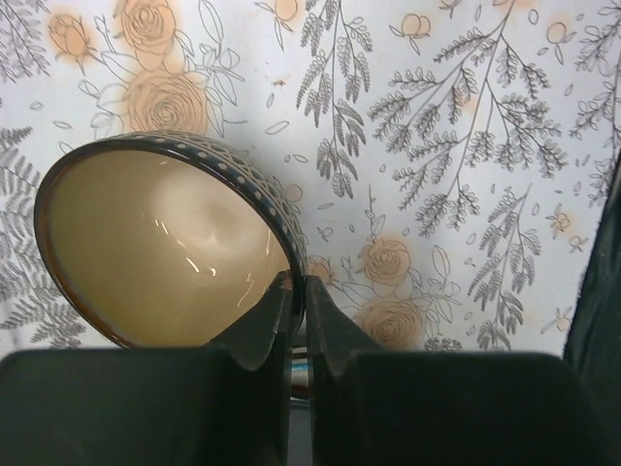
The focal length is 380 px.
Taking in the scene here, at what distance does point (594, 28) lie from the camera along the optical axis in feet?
0.587

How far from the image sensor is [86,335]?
0.232 meters

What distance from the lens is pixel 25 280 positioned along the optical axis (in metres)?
0.222

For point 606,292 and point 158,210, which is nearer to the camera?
point 158,210

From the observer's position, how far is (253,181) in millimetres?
136

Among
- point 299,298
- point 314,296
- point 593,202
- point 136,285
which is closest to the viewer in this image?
point 314,296

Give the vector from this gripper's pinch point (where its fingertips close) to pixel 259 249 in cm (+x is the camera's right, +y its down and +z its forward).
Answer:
(-1.9, -1.2, 3.2)

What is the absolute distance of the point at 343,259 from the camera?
8.45 inches

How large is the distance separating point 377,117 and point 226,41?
0.273 feet

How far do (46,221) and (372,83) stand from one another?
0.509 feet

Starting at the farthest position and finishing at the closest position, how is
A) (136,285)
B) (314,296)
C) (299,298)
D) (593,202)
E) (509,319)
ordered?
1. (509,319)
2. (593,202)
3. (136,285)
4. (299,298)
5. (314,296)

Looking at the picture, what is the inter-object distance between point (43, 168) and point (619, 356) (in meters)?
0.354

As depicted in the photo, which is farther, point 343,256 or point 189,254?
point 343,256

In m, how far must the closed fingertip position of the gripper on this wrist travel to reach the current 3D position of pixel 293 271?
0.015

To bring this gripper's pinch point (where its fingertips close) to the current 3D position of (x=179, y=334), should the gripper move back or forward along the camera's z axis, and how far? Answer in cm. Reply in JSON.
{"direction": "forward", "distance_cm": 2.5}

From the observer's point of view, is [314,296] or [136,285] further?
[136,285]

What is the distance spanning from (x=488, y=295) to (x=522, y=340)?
1.52 inches

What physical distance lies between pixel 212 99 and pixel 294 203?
0.067 m

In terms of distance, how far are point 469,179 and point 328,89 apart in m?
0.087

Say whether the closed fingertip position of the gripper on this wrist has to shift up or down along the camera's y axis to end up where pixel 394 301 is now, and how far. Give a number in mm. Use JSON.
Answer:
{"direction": "down", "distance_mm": 20}

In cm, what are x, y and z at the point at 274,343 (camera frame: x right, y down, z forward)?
(-0.6, 2.3, 8.3)

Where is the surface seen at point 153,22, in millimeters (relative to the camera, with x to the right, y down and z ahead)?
(-72, -103, 181)

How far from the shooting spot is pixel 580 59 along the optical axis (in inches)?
7.20

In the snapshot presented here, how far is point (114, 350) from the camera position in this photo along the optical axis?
0.112ft

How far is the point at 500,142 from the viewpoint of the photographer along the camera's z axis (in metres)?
0.195

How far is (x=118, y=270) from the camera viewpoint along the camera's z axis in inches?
6.66

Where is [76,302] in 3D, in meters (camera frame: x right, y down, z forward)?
(-0.095, 0.028, 0.159)
